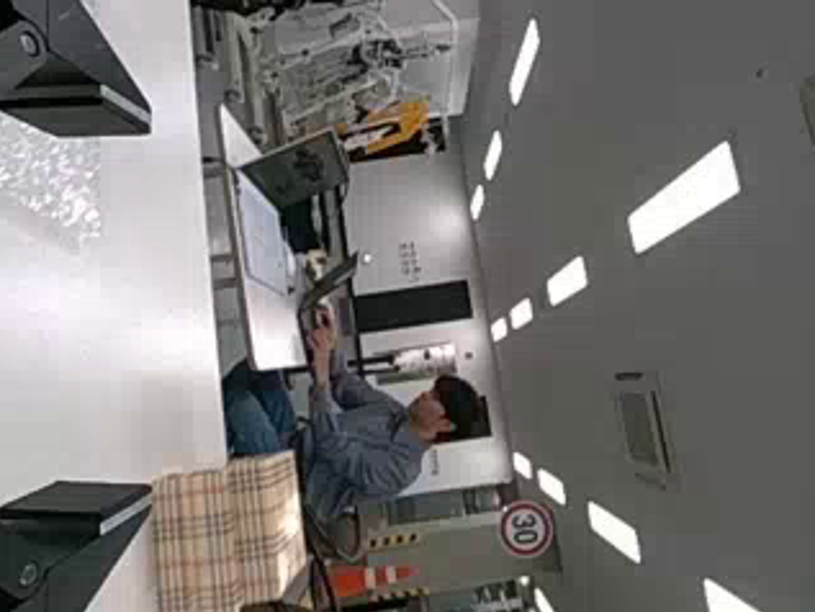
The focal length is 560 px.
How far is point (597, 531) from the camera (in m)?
5.134
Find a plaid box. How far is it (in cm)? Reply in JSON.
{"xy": [227, 513], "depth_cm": 41.8}
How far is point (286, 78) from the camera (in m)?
5.088
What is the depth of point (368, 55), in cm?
430.9
